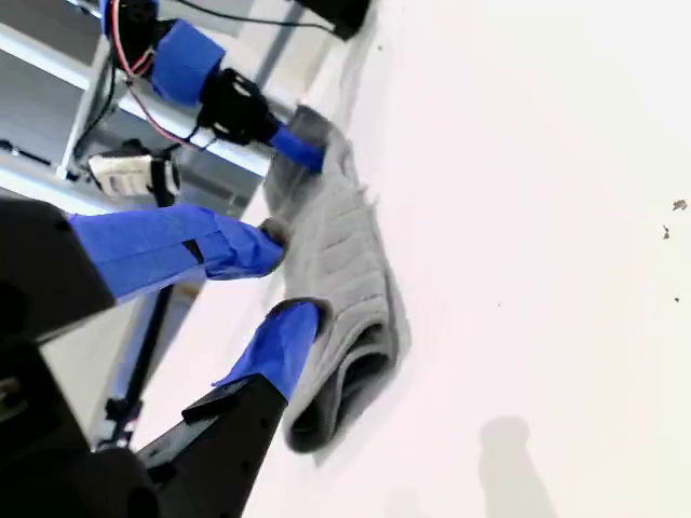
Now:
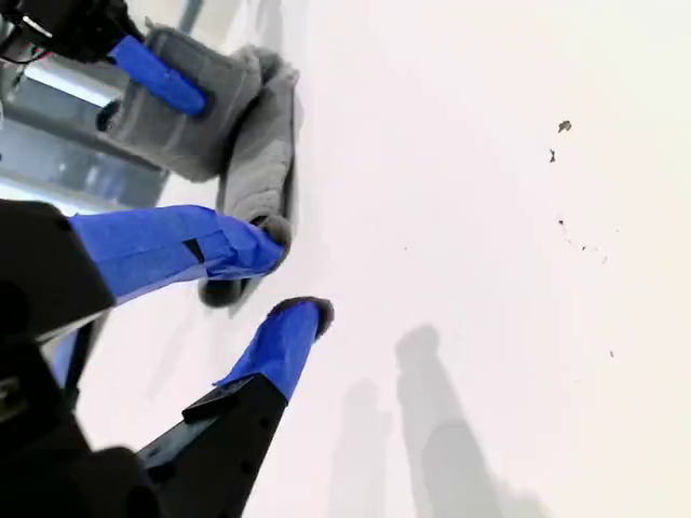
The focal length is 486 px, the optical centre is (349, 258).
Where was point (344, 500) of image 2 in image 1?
out of view
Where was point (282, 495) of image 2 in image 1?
out of view
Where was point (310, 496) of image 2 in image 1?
out of view
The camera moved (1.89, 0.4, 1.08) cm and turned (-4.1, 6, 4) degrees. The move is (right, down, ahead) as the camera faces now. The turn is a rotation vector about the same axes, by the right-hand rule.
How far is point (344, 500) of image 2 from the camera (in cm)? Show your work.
Same point in image 1: out of view, so can't triangulate
Estimated depth ≈ 15.4 cm
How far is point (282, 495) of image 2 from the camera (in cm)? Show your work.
Same point in image 1: out of view, so can't triangulate
Estimated depth ≈ 18.4 cm
